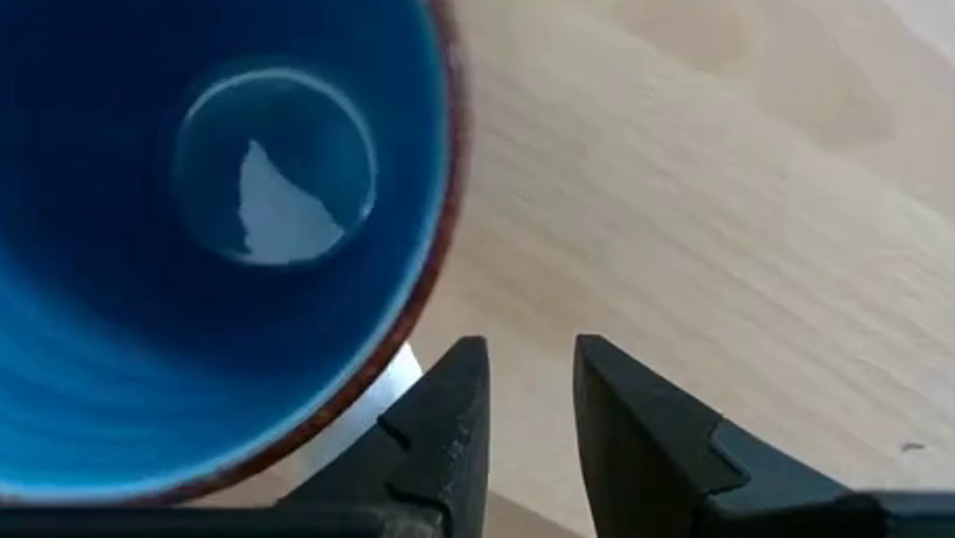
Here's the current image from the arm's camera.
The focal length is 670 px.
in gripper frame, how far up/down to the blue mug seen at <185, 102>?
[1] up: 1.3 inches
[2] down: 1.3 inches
1
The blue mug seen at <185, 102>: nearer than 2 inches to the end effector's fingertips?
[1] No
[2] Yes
1
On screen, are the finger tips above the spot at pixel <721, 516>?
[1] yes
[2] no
1
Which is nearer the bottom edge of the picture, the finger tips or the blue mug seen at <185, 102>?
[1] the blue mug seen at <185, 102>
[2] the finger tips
2
